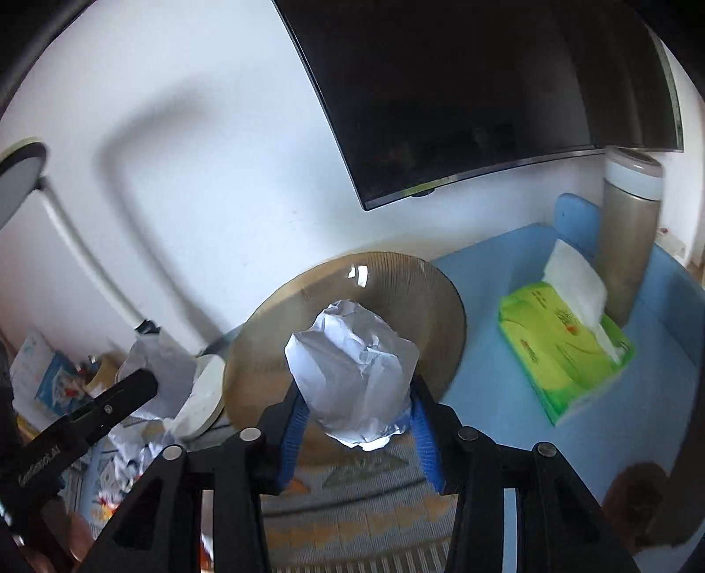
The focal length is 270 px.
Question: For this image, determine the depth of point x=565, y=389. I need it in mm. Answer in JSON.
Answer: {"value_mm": 162}

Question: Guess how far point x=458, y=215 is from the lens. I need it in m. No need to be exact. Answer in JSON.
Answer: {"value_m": 0.38}

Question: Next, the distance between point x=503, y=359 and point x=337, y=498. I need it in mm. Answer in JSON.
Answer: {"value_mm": 222}

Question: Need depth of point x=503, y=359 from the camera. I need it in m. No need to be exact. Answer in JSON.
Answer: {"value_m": 0.26}

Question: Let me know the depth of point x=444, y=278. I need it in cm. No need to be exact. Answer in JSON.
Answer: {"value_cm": 27}

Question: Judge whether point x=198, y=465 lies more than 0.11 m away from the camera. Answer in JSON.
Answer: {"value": false}

